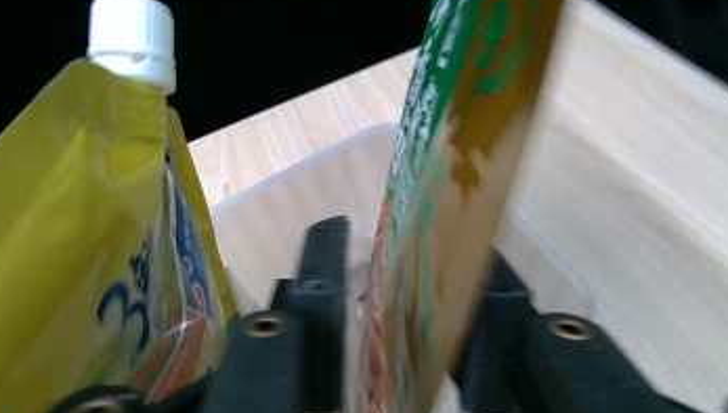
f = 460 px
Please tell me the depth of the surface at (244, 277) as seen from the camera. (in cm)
roughly 23.8 centimetres
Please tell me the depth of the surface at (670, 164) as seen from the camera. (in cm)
roughly 29.8 centimetres
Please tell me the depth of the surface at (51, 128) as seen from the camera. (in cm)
roughly 6.9 centimetres
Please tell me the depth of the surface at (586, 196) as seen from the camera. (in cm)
roughly 29.3 centimetres
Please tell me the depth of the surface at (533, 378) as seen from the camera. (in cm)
roughly 6.9 centimetres
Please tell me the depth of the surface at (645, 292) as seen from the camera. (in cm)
roughly 25.0 centimetres
